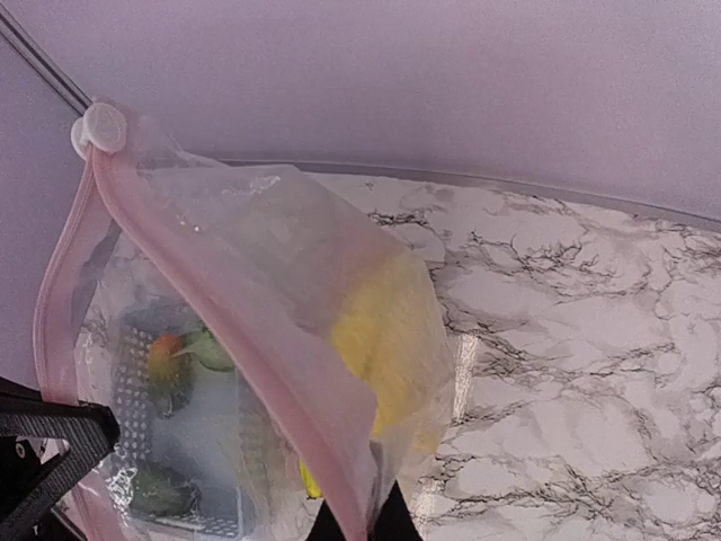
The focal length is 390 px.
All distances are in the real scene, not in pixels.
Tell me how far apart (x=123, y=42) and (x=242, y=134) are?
0.254 m

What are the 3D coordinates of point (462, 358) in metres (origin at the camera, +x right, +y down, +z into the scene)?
(0.127, 0.105, 0.426)

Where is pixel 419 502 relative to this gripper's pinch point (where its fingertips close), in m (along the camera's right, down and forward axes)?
(0.074, 0.207, 0.277)

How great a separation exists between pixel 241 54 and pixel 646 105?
490 millimetres

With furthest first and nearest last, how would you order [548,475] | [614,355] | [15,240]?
1. [15,240]
2. [614,355]
3. [548,475]

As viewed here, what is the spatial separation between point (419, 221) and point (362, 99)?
178 millimetres

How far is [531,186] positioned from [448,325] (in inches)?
8.95

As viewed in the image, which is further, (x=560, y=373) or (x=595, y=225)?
(x=595, y=225)

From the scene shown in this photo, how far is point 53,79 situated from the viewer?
51.8cm

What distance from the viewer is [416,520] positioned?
362mm

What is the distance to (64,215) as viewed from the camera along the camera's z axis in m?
0.615

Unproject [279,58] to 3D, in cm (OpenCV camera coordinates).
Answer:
(-8.9, -26.0, 43.1)

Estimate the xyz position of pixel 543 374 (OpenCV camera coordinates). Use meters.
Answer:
(0.218, 0.122, 0.393)

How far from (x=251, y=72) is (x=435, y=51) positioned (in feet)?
0.807

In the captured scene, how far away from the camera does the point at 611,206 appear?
1.465 ft

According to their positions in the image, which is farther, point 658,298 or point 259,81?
point 259,81

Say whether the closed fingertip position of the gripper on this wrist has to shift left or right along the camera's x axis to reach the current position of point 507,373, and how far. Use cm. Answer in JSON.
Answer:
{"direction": "right", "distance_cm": 17.6}

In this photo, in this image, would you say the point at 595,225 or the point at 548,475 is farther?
the point at 595,225

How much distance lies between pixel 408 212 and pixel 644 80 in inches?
13.63

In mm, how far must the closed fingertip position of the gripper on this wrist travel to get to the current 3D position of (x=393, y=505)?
28

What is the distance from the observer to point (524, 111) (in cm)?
39.7

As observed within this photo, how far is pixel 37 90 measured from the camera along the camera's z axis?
0.505 meters

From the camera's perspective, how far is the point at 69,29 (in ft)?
1.391

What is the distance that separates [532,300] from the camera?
16.95 inches

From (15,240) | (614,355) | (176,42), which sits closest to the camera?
(614,355)

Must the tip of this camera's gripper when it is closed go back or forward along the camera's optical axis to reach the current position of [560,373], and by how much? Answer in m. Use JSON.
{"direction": "forward", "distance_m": 0.293}

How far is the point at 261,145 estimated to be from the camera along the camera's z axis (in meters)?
0.621
